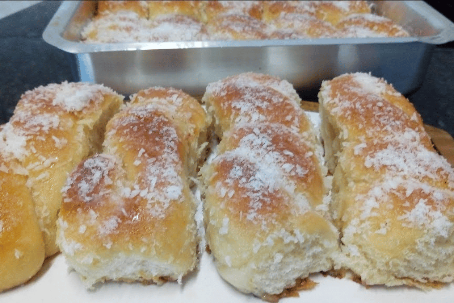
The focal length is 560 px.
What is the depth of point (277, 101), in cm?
33.5
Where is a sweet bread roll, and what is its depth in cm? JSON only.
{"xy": [264, 189], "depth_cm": 27.2}
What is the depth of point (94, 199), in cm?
26.9
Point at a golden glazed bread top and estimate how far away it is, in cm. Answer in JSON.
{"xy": [139, 189], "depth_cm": 27.5}
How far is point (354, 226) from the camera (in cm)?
27.5
